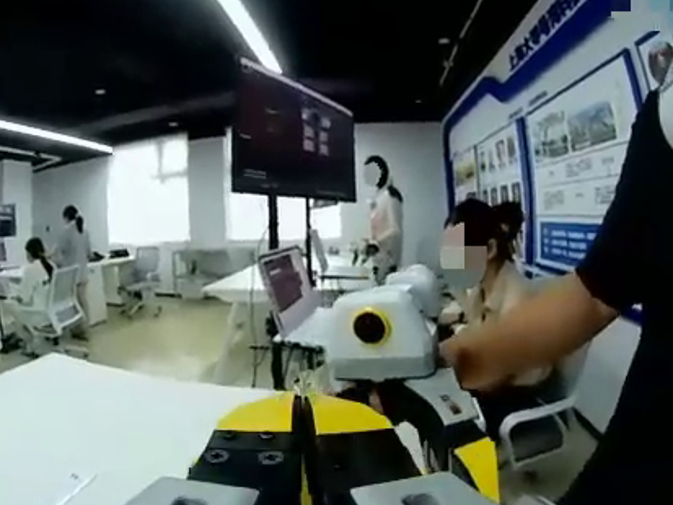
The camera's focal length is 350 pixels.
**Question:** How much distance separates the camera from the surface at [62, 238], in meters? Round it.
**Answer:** 2.69

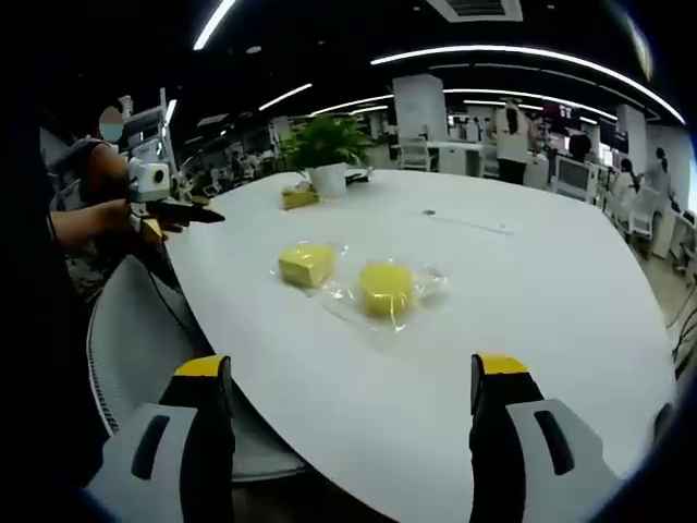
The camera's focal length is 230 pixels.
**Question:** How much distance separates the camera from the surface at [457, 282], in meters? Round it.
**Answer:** 0.34

